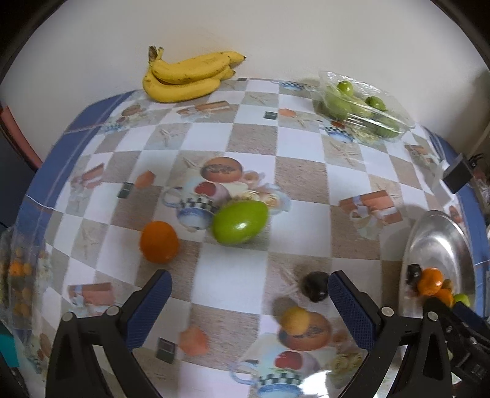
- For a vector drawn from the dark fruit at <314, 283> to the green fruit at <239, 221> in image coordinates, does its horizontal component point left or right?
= left
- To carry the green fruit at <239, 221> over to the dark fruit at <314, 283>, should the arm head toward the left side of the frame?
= no
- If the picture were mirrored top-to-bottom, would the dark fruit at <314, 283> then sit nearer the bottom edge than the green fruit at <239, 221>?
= no
